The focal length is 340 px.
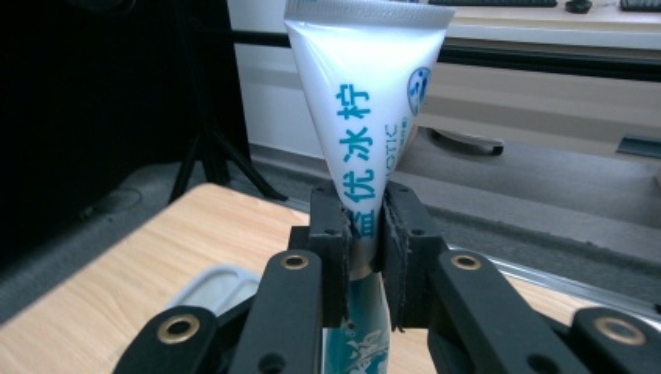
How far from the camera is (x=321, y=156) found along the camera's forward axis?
167.2 centimetres

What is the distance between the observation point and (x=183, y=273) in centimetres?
44.3

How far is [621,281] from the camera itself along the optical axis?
1.133 metres

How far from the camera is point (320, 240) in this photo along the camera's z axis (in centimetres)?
7.6

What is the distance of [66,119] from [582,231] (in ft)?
6.491

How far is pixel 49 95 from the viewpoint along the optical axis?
3.660ft

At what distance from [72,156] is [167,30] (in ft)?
1.963

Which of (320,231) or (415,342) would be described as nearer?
(320,231)

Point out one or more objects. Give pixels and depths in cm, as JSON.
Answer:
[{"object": "white tube", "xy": [367, 117], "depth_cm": 8.0}]

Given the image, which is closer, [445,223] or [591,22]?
[591,22]

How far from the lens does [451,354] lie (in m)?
0.065

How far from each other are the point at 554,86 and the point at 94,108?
5.348ft

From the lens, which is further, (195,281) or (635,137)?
(635,137)

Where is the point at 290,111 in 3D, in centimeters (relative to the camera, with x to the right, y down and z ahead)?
(-18.5, -35.8, 160.9)

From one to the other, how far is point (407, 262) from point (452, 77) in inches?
51.37

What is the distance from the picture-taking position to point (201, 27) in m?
1.217

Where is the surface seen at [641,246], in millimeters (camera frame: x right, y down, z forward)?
(1154, 223, 1247)

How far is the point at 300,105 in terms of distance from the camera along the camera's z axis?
156.9 cm
